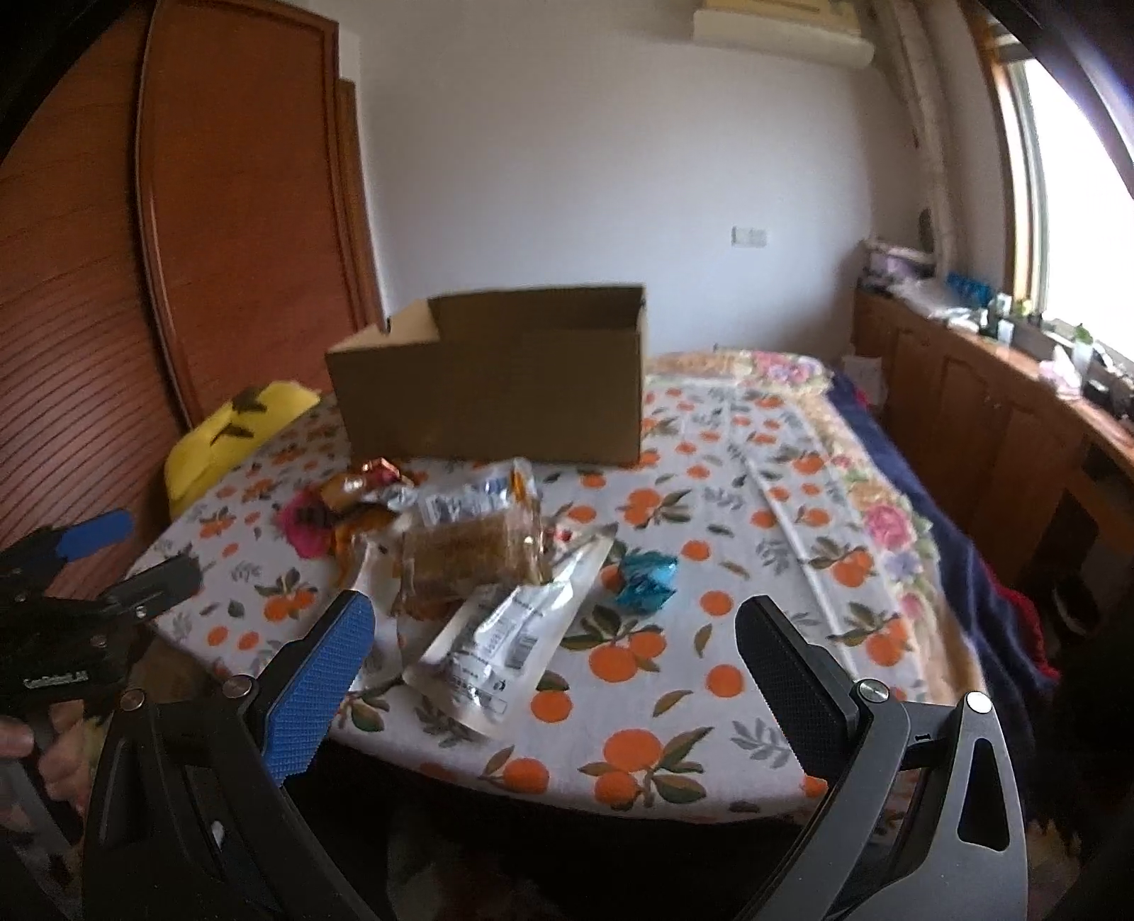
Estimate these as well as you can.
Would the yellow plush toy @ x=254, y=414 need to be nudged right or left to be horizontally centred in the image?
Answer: right
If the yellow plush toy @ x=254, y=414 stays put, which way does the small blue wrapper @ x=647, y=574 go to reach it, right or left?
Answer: left
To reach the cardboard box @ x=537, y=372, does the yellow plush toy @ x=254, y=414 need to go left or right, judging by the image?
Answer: right
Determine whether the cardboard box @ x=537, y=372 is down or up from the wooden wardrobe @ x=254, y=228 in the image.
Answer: down
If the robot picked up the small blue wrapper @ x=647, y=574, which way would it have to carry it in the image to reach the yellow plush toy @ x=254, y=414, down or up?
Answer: up
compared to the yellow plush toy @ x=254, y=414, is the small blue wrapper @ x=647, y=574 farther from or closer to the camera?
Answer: closer
